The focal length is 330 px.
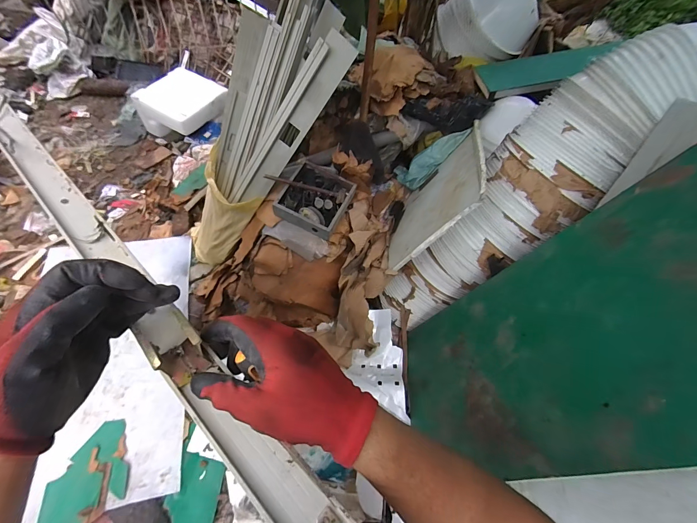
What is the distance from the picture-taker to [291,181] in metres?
1.269

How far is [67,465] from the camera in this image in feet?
3.965

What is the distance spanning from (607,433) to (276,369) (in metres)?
0.873

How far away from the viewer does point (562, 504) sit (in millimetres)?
898

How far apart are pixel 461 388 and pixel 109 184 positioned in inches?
92.61

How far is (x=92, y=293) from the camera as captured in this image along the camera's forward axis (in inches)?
9.65

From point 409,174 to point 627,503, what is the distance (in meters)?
1.261

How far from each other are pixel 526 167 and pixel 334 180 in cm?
68.5

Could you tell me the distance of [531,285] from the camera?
0.970 metres

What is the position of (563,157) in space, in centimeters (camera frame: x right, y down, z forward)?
(64.5, -31.1, 97.9)

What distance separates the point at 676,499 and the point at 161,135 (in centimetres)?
299.5

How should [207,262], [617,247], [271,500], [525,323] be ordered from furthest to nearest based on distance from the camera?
[207,262] → [525,323] → [617,247] → [271,500]

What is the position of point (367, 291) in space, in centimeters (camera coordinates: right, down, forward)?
(7.1, 11.5, 125.7)

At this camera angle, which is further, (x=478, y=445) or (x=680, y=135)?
(x=478, y=445)

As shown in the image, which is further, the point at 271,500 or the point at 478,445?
the point at 478,445

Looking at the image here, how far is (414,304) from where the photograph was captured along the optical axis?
4.772ft

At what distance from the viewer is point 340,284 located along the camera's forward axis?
51.73 inches

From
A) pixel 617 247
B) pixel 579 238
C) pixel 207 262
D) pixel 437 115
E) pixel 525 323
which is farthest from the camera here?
pixel 207 262

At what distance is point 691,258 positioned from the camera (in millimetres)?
681

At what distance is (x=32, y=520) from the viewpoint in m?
1.128

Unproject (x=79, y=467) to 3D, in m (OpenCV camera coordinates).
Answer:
(-1.002, 0.768, 1.212)

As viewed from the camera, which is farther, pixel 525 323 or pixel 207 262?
pixel 207 262

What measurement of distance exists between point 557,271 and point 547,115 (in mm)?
517
